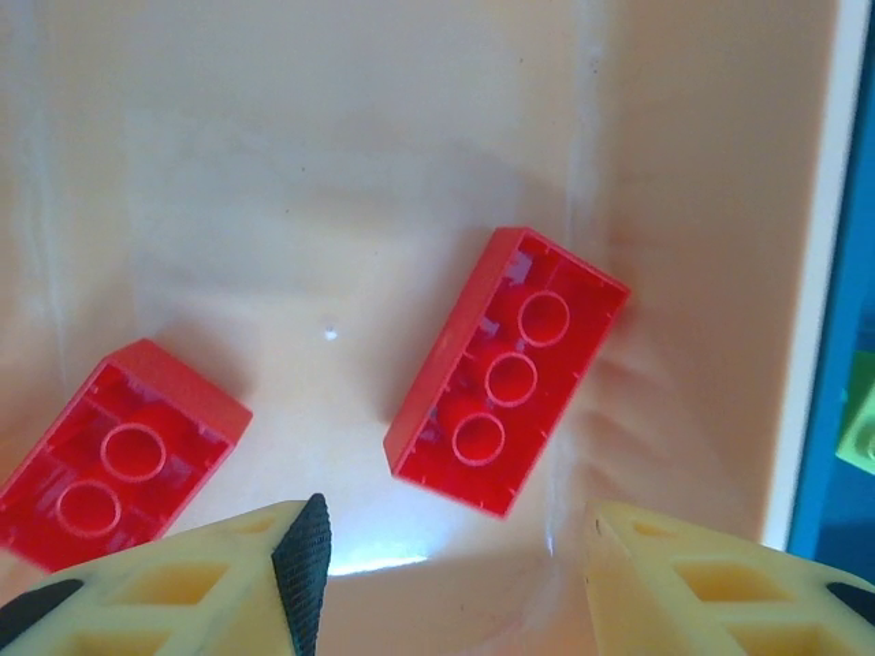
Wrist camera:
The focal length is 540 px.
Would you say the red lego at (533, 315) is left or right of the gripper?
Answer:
right
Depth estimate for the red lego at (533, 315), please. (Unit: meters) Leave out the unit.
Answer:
0.125
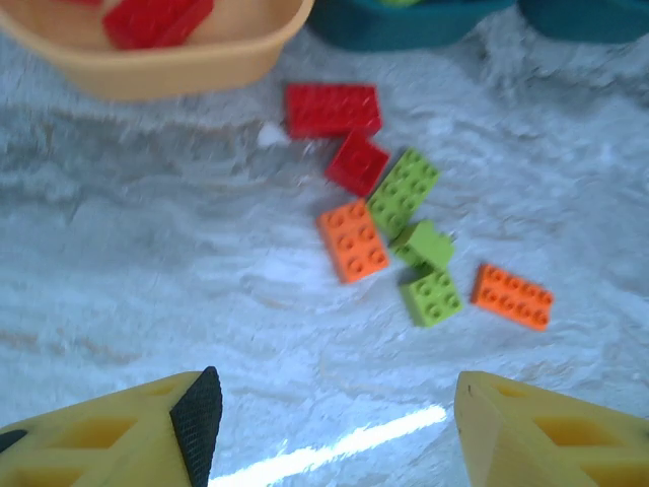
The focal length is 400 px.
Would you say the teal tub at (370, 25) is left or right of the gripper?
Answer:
right
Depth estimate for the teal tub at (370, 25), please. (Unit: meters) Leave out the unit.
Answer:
0.254
